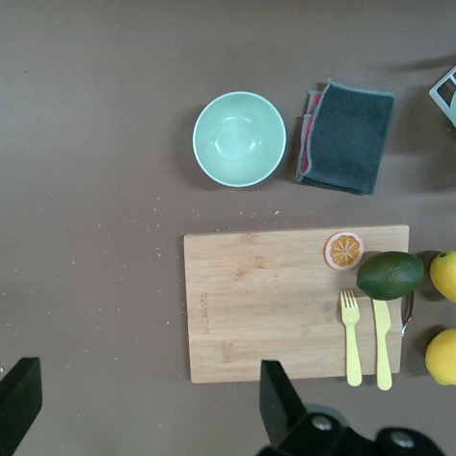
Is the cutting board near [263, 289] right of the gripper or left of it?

right

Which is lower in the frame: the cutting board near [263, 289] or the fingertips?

the fingertips

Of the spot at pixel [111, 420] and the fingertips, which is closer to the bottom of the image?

the spot at pixel [111, 420]

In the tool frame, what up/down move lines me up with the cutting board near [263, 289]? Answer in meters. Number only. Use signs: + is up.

-0.071

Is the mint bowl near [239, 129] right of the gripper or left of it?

right

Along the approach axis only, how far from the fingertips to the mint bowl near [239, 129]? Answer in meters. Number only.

0.371

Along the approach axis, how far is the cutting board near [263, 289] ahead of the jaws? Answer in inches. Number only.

15.3

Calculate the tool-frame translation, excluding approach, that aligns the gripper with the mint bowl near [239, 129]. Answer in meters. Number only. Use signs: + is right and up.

(0.098, 0.160)

